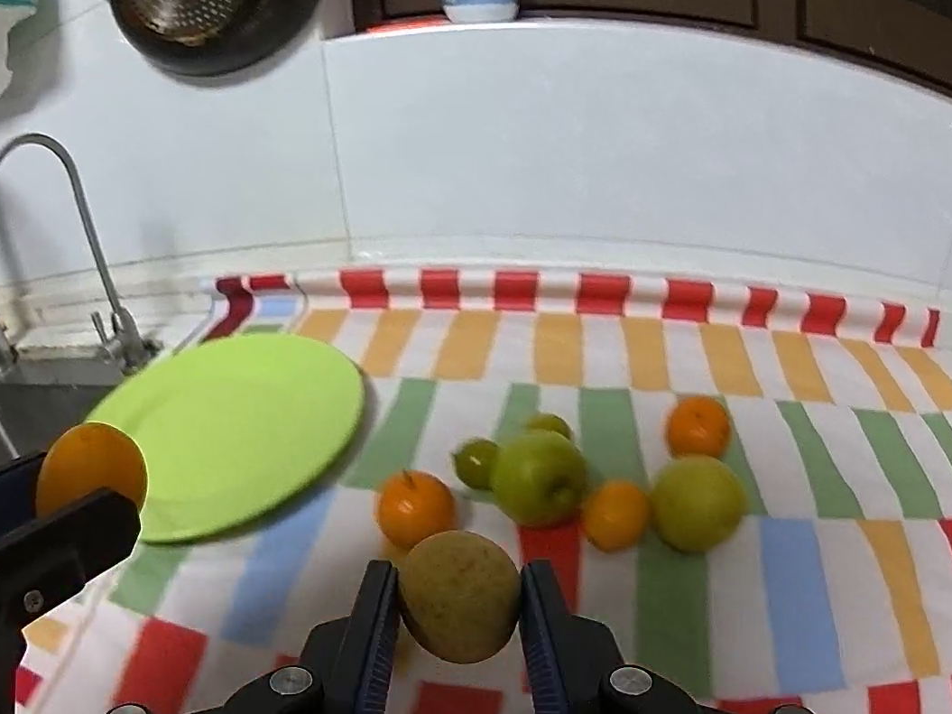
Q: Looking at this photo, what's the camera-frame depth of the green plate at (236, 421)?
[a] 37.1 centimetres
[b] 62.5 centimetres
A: [a]
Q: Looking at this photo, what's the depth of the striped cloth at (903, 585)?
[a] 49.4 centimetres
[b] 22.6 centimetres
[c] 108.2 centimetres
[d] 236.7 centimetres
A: [b]
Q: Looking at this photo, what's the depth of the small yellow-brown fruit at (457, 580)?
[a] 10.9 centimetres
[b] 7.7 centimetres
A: [a]
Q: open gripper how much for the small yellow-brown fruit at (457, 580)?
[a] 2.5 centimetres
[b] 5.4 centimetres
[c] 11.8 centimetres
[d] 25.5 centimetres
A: [a]
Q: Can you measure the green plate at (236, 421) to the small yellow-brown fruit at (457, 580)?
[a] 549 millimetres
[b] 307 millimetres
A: [b]
